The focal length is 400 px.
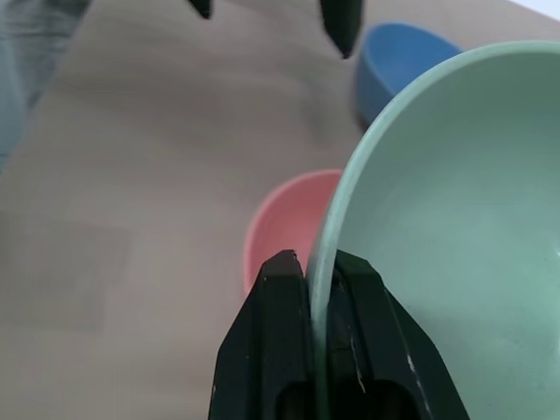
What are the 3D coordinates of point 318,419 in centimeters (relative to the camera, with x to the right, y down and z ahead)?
(0.7, 3.6, 6.6)

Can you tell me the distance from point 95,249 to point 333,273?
18.2 centimetres

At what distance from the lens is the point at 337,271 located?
0.243 ft

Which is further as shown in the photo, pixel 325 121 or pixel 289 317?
pixel 325 121

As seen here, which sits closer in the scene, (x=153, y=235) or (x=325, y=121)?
(x=153, y=235)

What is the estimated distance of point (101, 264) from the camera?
0.698 feet

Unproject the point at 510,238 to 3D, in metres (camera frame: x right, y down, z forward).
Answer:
(0.076, 0.010, 0.130)

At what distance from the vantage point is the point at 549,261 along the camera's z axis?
0.132 meters

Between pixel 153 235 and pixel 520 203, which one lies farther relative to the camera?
pixel 153 235

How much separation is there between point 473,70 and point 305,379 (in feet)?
0.220

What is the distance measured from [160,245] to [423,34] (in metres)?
0.280

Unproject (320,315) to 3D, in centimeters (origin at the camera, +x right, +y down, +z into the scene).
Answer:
(0.7, 1.9, 7.0)

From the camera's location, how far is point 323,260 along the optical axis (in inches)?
2.86

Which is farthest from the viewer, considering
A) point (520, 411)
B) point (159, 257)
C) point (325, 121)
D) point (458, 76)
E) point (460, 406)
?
point (325, 121)

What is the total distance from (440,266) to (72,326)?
0.173m

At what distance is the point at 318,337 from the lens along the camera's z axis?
0.228 ft

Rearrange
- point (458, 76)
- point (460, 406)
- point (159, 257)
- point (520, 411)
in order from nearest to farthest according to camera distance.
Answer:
point (460, 406) → point (458, 76) → point (520, 411) → point (159, 257)

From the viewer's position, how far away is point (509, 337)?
12.7 centimetres

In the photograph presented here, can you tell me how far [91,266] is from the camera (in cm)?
21.0

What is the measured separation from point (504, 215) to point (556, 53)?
0.055 meters

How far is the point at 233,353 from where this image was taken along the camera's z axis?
0.203 ft

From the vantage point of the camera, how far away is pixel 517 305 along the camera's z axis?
5.09 inches

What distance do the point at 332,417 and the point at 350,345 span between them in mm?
13
